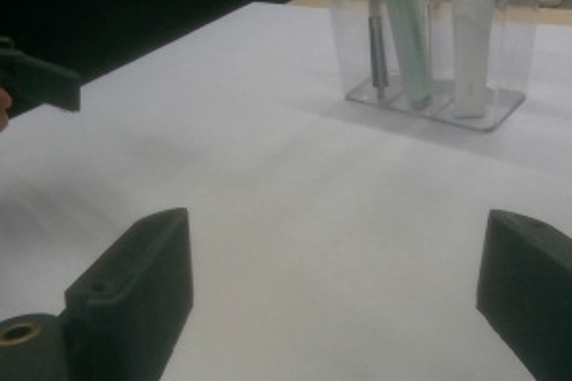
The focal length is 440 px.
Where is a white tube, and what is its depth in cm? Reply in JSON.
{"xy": [472, 59], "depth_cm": 26.3}
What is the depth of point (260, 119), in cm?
36.4
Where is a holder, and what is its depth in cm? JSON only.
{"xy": [434, 27], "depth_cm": 26.8}
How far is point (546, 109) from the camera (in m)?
0.293
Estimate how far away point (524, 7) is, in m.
0.251
